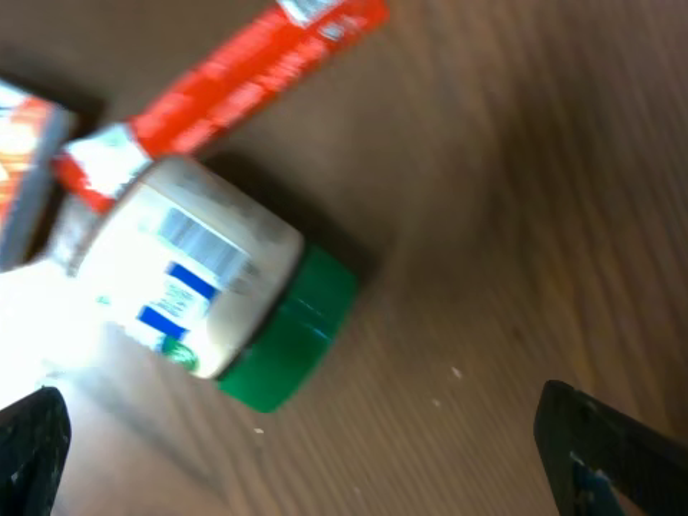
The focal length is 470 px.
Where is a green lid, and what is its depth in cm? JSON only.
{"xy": [274, 364], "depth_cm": 15.7}
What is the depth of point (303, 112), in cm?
20.8
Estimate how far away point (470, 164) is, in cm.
21.6
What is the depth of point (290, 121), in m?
0.208
